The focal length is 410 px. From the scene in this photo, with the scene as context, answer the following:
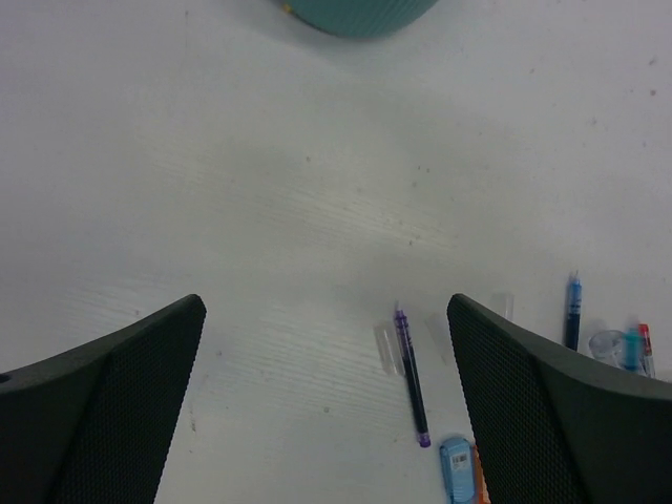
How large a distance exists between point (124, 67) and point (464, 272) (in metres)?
0.287

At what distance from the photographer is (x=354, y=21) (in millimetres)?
256

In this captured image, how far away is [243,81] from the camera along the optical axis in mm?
283

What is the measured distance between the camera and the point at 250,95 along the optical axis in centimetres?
28.5

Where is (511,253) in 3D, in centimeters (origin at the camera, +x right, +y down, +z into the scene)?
(14.3, -0.1, 34.5)

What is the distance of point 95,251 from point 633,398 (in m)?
0.295

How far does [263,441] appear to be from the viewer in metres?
0.304

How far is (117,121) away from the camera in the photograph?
266 mm

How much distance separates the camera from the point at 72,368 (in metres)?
0.080

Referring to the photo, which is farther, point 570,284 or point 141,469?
point 570,284

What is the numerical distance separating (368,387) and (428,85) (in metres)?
0.241

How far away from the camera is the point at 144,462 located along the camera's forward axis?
10.4 cm

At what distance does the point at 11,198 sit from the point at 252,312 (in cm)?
16.8

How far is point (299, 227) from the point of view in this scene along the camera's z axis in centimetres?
30.0

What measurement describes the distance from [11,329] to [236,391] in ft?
0.492

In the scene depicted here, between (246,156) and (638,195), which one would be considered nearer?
(246,156)

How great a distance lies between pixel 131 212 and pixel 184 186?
0.038m

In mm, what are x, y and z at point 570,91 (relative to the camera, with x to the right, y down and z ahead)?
(196, -140, 348)

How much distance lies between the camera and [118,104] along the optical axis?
265mm

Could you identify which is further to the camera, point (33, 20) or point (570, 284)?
point (570, 284)

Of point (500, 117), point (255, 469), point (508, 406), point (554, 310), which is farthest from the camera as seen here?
point (554, 310)

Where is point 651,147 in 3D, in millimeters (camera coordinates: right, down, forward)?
(285, -99, 373)

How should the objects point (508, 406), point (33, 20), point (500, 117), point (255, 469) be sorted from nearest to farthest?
1. point (508, 406)
2. point (33, 20)
3. point (255, 469)
4. point (500, 117)
